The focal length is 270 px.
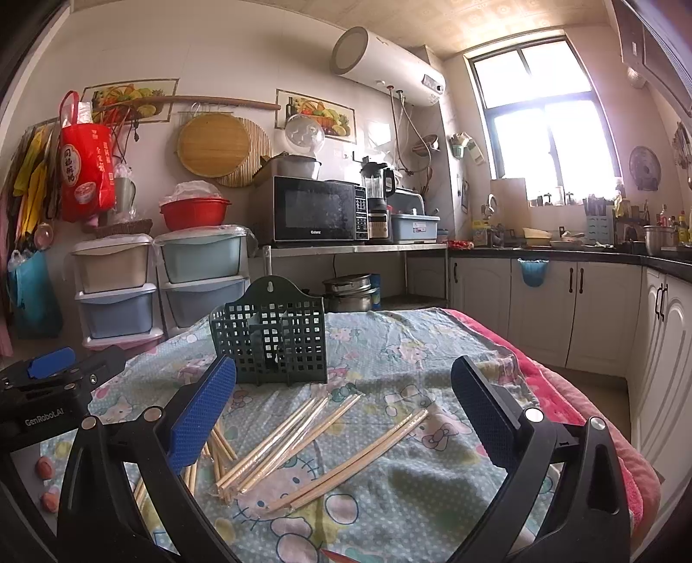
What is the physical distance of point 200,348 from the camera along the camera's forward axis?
520 millimetres

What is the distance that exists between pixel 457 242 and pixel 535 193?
0.861 meters

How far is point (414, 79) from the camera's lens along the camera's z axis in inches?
55.68

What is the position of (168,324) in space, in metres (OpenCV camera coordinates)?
(-0.628, 0.141, 0.800)

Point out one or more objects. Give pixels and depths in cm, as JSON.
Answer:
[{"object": "caddy", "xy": [273, 342], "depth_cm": 37.5}, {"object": "wrapped bamboo chopsticks", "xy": [277, 446], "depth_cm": 23.1}, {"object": "black microwave", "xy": [318, 208], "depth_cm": 105.7}]

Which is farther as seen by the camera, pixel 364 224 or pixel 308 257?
pixel 308 257

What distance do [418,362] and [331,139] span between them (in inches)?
58.44

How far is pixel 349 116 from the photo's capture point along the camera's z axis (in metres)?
1.542

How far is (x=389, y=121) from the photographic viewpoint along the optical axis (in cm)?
174.6

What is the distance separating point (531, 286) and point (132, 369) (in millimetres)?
1612

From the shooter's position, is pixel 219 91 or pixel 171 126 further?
pixel 219 91

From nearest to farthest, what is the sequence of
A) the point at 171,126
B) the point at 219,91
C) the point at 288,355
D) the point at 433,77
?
the point at 288,355
the point at 171,126
the point at 219,91
the point at 433,77

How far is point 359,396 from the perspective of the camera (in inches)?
13.12

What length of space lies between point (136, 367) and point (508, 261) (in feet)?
5.372

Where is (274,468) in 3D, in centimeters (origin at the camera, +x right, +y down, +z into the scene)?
(-6.4, 17.0, 19.8)

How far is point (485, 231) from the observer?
162.5 cm

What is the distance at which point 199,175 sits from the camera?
3.363ft

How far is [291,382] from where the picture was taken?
1.240 feet
